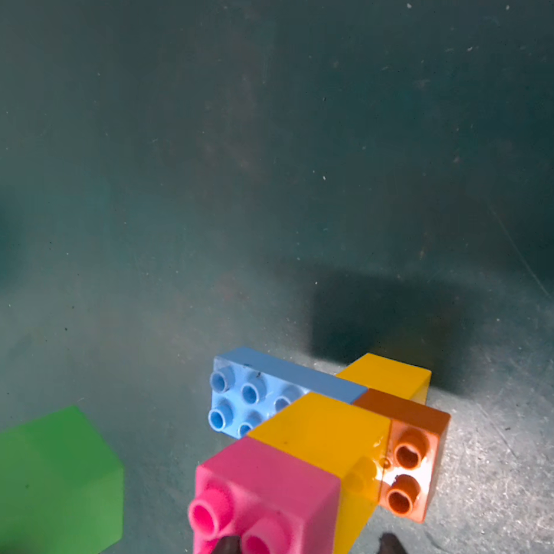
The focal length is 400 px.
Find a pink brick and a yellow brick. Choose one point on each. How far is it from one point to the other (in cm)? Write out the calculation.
Pink brick: at (267, 497), depth ≈ 9.0 cm
Yellow brick: at (389, 376), depth ≈ 17.2 cm
Gap across the image ≈ 5.0 cm
Depth gap = 17.2 − 9.0 = 8.2 cm
Total distance = √(gap across the image² + depth gap²) = √(5.0² + 8.2²) = 9.6 cm
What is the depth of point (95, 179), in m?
0.273
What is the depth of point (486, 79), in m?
0.156
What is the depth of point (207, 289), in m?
0.241
